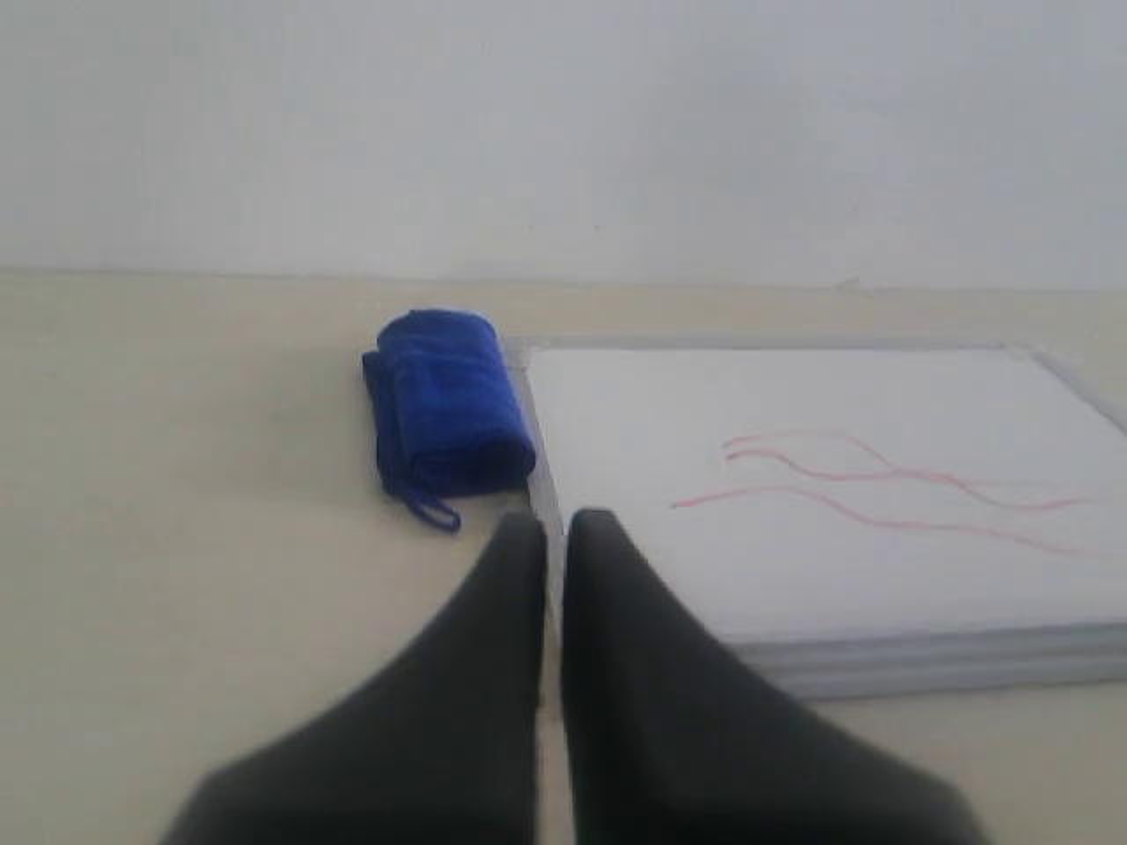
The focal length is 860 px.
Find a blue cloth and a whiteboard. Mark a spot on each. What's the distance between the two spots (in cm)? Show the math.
Blue cloth: pixel (448, 419), depth: about 44.8 cm
Whiteboard: pixel (830, 493), depth: about 47.4 cm
Offset across the image: about 20.9 cm
Depth offset = 47.4 - 44.8 = 2.6 cm
Total distance = sqrt(offset across the image^2 + depth offset^2) = sqrt(20.9^2 + 2.6^2) = 21.1 cm
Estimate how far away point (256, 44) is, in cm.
56.7
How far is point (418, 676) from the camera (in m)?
0.08
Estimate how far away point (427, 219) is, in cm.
64.4
